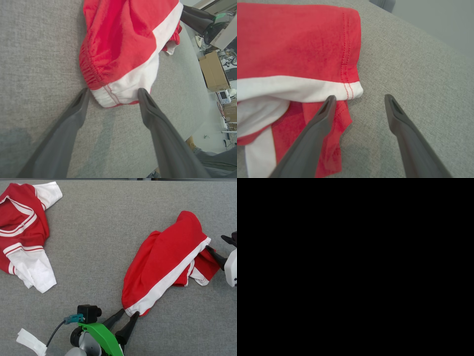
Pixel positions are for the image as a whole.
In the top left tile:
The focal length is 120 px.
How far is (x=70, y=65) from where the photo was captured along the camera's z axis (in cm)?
10.1

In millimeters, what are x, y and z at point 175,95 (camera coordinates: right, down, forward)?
(112, 13, 244)

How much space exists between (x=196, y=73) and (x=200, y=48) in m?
2.99

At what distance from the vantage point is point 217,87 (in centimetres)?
210.8

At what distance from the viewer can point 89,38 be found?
0.10 metres

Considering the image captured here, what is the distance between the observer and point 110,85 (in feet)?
0.32

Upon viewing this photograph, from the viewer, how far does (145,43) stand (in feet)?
0.34

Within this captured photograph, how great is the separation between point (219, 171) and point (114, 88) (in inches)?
31.11

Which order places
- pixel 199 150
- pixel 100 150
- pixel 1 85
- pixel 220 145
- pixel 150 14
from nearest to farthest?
pixel 1 85 → pixel 100 150 → pixel 150 14 → pixel 199 150 → pixel 220 145

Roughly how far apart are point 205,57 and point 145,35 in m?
2.63

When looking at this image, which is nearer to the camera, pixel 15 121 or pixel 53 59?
pixel 15 121

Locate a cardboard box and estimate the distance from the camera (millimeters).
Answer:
[213, 70], 2077 millimeters

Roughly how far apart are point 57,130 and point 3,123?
0.119 feet

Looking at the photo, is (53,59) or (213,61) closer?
(53,59)

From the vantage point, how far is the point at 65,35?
0.10 metres

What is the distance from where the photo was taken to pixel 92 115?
0.11 m

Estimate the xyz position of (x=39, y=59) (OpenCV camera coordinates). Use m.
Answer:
(-0.058, -0.022, 0.084)

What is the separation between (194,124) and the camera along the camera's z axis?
0.32 meters
